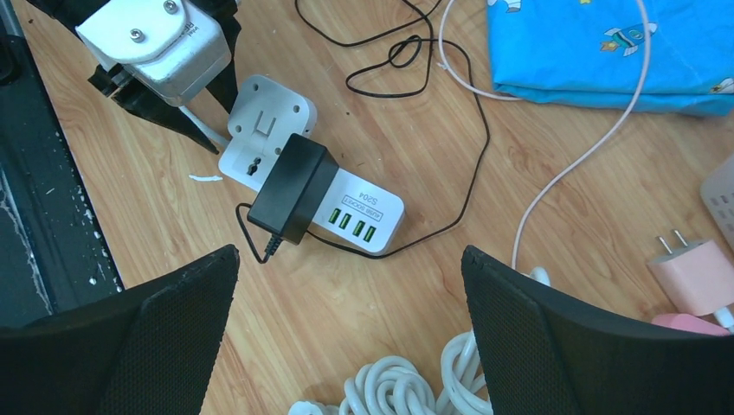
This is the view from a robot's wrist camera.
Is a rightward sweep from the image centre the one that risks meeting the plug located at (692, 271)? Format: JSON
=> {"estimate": "yes"}
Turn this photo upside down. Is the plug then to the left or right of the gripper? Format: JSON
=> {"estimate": "left"}
